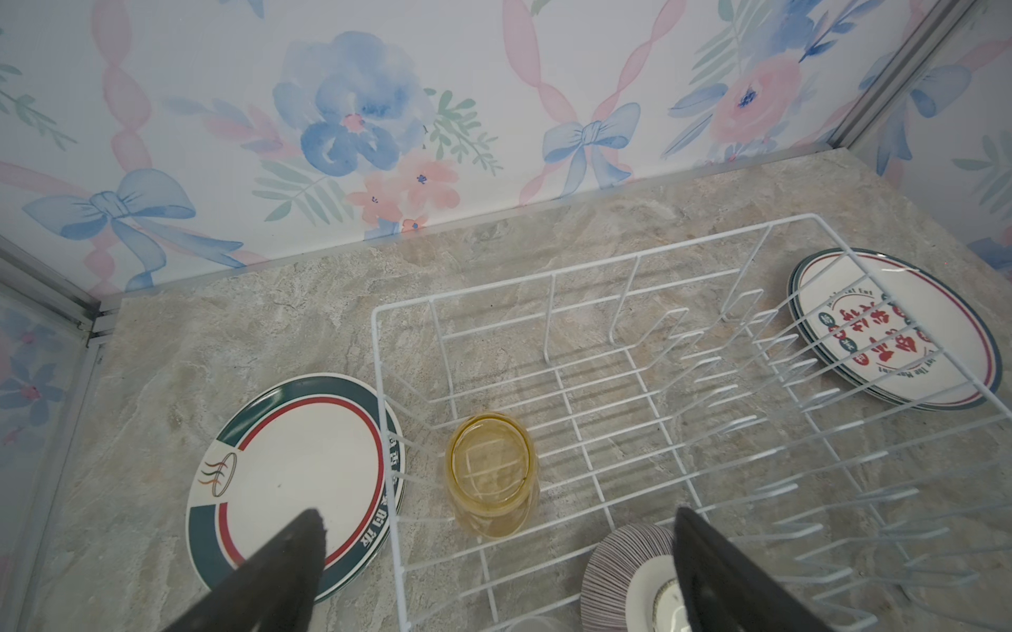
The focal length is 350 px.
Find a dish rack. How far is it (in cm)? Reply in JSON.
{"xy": [655, 369], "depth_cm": 39.6}
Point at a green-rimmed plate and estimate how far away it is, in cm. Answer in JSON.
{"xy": [293, 457], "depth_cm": 32.8}
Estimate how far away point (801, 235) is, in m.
0.502
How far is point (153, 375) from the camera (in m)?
0.384
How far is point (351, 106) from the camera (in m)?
0.375
